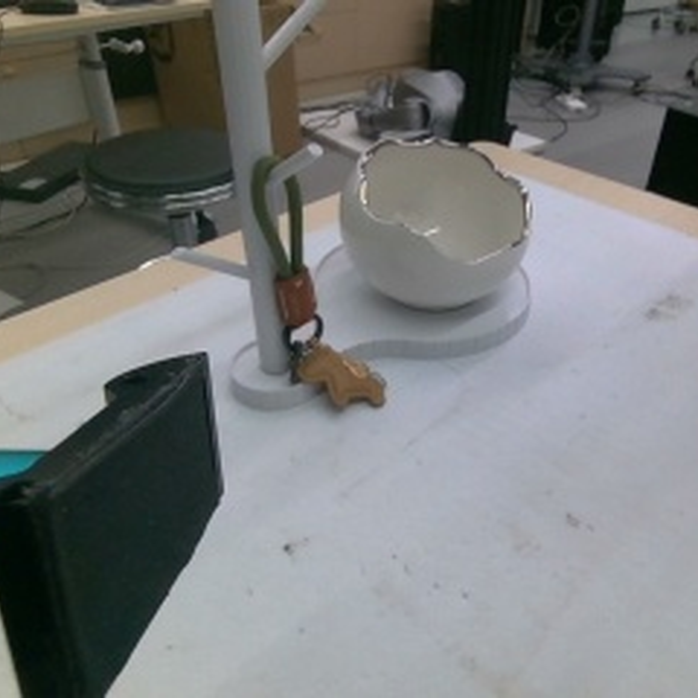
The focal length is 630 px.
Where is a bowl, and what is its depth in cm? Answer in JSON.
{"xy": [437, 213], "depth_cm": 48.8}
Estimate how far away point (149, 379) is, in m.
0.08
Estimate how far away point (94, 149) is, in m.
1.20
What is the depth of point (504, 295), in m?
0.48
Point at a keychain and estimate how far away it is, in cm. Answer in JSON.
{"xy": [321, 367], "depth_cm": 38.8}
